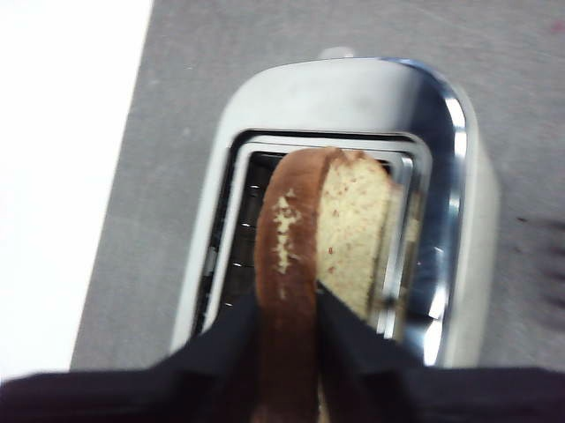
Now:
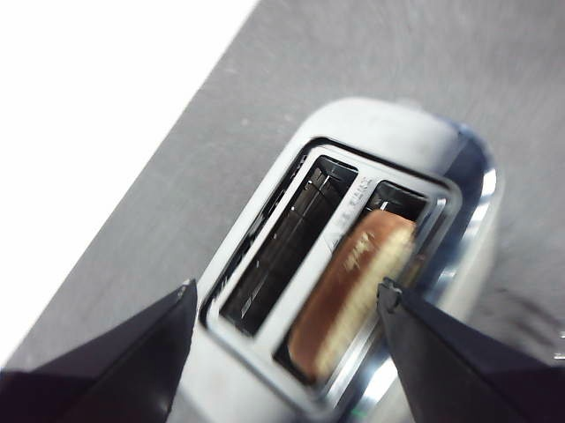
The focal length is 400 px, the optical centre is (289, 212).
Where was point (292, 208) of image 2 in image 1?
[245, 224]
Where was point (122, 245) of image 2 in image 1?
[112, 305]
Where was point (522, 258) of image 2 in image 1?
[529, 176]
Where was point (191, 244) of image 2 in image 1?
[178, 281]
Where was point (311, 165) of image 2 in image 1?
[246, 168]
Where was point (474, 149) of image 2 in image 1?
[424, 80]
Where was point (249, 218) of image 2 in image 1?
[199, 255]
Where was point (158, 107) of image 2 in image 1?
[92, 149]
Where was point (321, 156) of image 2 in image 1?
[254, 153]
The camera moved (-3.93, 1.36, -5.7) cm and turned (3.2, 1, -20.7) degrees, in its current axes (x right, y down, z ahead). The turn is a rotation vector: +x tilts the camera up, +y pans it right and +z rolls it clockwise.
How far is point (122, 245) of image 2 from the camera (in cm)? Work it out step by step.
In image 1: (112, 305)
Lens distortion: small
Corrected for the turn = (112, 305) rotated by (-3.2, -1, 20.7) degrees = (76, 258)
Disparity in x = 76 - 122 = -46 px
Pixels from centre = 76 - 289 = -213 px
Depth = (focal length * move right - pixels from centre * move ahead) / disparity = (400 * (-3.93) - (-213) * (-5.7)) / (-46) = (-1572 - 1214.1) / (-46) = -2786.1 / (-46) = 60.6 cm
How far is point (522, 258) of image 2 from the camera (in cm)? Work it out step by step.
In image 1: (529, 176)
Lens distortion: small
Corrected for the turn = (529, 176) rotated by (-3.2, -1, 20.7) degrees = (514, 283)
Disparity in y = 283 - 258 = 25 px
Pixels from centre = 283 - 212 = 71 px
Depth = (focal length * move down - pixels from centre * move ahead) / disparity = (400 * 1.36 - 71 * (-5.7)) / 25 = (544 - (-404.7)) / 25 = 948.7 / 25 = 37.9 cm
